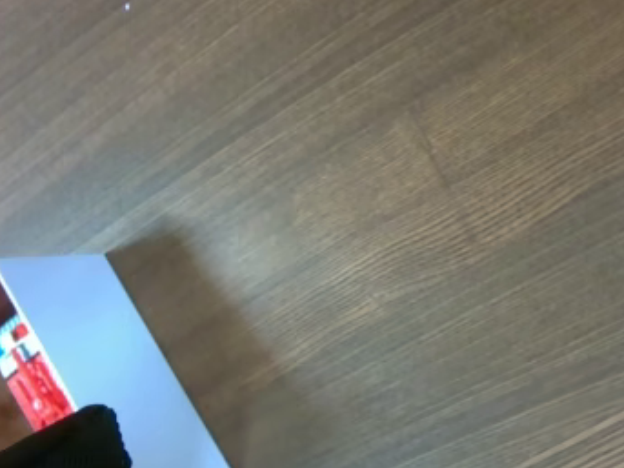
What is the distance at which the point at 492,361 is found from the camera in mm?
348

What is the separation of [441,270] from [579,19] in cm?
17.3

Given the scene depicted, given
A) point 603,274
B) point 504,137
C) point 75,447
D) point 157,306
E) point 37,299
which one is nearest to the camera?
point 75,447

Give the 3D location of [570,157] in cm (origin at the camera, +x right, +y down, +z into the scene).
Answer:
(15.4, -4.6, 33.2)

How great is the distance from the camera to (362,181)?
378mm

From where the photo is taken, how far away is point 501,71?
34.7cm

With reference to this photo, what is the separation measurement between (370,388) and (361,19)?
0.24 meters

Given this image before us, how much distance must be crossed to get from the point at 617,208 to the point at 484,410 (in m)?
0.14

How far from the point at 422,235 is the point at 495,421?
0.398ft

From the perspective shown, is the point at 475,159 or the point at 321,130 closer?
the point at 475,159

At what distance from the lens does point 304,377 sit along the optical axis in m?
0.39

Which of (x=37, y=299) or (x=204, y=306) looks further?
(x=204, y=306)

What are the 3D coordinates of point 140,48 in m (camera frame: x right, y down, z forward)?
(-0.118, -0.131, 0.438)

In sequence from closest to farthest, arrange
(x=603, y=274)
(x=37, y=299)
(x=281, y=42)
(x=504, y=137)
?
(x=603, y=274) < (x=504, y=137) < (x=37, y=299) < (x=281, y=42)

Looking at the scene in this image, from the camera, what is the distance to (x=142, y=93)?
0.44 metres

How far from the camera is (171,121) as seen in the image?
1.405ft

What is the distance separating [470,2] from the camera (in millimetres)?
354

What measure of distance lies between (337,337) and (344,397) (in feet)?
0.13

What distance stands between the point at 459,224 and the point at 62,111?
0.30 m

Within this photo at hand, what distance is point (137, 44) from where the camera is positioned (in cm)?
43.9

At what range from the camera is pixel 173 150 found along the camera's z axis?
16.84 inches

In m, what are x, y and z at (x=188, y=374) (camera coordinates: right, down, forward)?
(-0.082, 0.095, 0.423)

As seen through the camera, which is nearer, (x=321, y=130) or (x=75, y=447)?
(x=75, y=447)
